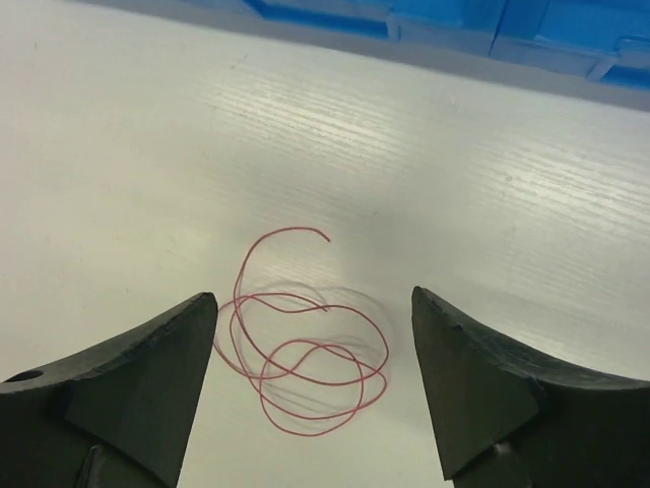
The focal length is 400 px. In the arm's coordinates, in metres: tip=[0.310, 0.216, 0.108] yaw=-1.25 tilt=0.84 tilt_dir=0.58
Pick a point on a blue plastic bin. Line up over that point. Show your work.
Blue plastic bin: pixel (592, 40)
Going straight down, the gripper lands at: (358, 270)
Offset right in the picture ~ 0.096 m
Offset up in the picture ~ 0.090 m
Picture right, in the arm's axes = (cos(yaw), sin(yaw)) = (cos(-1.25), sin(-1.25)) = (0.315, -0.949)
Picture up, in the arm's axes = (-sin(yaw), cos(yaw)) = (0.949, 0.315)
Move = offset right * picture right + offset up * picture up = 0.096 * (0.315, -0.949) + 0.090 * (0.949, 0.315) = (0.116, -0.063) m
New position = tip + move = (0.310, 0.216) + (0.116, -0.063) = (0.426, 0.153) m
Length of the move = sqrt(0.116**2 + (-0.063)**2) = 0.132 m
Already lined up (within 0.02 m)? 0.132 >= 0.02, so no
